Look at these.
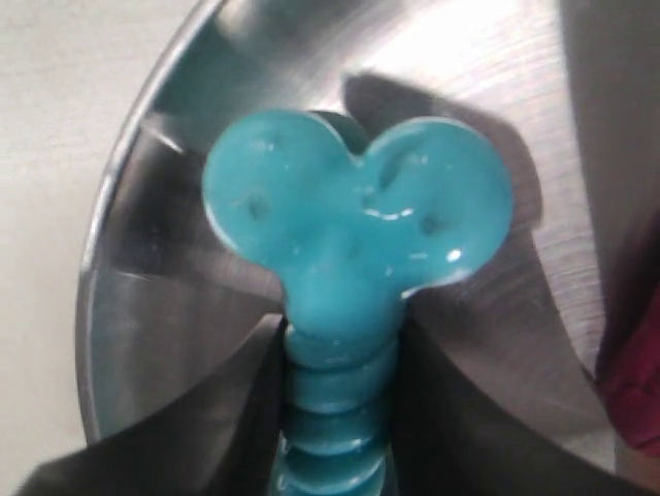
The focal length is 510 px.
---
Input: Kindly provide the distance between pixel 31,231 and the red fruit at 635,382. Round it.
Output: 6 inches
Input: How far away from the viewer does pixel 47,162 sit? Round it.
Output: 5 inches
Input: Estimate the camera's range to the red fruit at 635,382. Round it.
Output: 4 inches
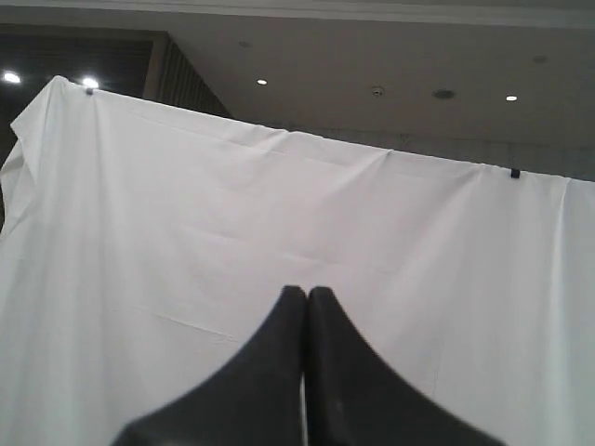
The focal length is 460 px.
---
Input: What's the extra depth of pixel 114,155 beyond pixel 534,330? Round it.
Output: 8 inches
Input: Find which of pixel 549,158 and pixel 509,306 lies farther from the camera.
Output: pixel 549,158
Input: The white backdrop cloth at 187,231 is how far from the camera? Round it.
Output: 49 inches
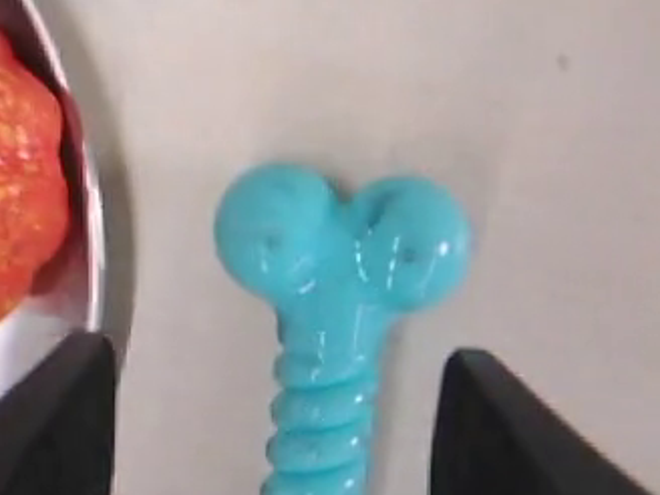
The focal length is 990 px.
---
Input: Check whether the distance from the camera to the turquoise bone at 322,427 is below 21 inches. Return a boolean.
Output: true
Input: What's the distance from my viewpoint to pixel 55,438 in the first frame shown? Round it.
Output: 6 inches
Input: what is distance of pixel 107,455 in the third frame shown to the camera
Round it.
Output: 5 inches
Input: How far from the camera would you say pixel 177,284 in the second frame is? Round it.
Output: 47 inches
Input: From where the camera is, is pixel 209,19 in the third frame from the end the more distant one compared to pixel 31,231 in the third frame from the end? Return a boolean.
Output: false
